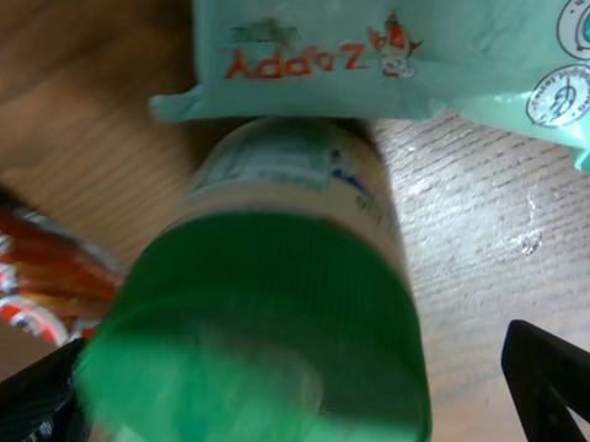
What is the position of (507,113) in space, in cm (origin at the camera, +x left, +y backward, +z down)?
(-4.9, -9.2, -2.5)

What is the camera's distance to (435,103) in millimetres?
95

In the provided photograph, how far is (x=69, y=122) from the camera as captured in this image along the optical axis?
13.7cm

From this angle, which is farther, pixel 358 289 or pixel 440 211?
pixel 440 211

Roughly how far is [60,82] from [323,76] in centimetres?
9.5

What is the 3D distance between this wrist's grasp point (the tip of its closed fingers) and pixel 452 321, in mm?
99

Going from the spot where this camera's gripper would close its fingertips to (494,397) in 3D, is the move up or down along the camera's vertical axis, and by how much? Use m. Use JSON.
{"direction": "down", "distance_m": 0.050}

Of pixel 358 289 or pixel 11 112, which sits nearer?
pixel 358 289

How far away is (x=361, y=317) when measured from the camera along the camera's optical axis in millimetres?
61

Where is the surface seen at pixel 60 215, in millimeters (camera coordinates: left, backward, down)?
(95, -161, -2)

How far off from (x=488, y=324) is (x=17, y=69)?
0.199 metres

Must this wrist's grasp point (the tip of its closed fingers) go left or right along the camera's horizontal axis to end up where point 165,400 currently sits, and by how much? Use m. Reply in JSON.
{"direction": "left", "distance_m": 0.018}

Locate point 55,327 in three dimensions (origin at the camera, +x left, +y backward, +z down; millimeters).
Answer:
(92, -153, 41)

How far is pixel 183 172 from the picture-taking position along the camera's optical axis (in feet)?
0.471

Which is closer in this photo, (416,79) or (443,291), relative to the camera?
(416,79)

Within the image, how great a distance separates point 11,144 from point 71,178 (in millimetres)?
23

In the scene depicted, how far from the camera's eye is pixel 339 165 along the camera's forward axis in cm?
9.4

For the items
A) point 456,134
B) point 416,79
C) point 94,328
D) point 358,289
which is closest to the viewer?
point 358,289

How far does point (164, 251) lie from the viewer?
7.0 centimetres

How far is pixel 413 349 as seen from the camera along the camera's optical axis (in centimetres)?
6.8

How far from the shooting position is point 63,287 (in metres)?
0.156

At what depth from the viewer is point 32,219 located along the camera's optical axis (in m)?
0.161

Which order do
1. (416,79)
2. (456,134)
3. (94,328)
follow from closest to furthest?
(416,79) < (456,134) < (94,328)

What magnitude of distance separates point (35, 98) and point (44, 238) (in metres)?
0.057

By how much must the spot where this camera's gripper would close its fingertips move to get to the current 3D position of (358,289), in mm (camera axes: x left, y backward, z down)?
(-11, 30, -23)

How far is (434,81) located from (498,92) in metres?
0.015

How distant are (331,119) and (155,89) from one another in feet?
0.188
